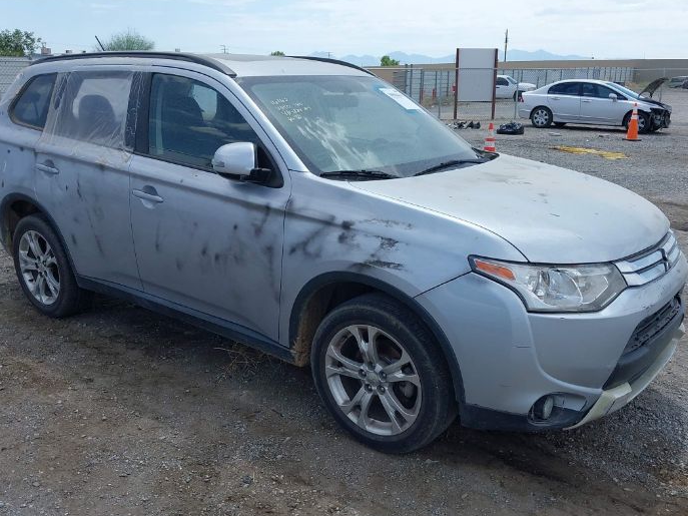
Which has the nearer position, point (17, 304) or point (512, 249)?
point (512, 249)

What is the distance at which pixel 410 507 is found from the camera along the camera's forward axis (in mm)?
3222

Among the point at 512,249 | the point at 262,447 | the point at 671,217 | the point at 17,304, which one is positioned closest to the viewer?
the point at 512,249

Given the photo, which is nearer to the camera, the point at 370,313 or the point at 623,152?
the point at 370,313

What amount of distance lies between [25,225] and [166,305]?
1614mm

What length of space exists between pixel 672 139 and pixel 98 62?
55.9ft

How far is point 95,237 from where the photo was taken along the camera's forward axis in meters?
4.80

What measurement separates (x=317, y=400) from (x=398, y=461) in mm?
808

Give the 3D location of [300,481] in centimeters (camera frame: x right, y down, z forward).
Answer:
(-20, 106, 343)

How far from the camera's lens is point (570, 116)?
21564 mm

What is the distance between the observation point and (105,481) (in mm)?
3444

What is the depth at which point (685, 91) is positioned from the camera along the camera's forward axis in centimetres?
4819

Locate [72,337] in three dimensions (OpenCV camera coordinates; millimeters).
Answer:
(-1951, 569, 5222)

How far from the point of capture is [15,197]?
535cm

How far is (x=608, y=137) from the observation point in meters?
19.0

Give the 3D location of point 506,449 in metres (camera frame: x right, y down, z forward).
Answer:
(0.84, 0.99, 3.72)

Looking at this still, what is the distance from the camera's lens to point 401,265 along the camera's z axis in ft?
10.8

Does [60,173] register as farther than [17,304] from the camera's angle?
No

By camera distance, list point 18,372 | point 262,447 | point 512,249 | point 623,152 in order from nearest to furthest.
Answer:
point 512,249
point 262,447
point 18,372
point 623,152

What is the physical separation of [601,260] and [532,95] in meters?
20.5

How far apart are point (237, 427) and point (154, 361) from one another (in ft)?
3.70

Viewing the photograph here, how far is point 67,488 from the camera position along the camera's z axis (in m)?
3.39

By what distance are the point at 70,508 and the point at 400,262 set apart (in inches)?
72.7
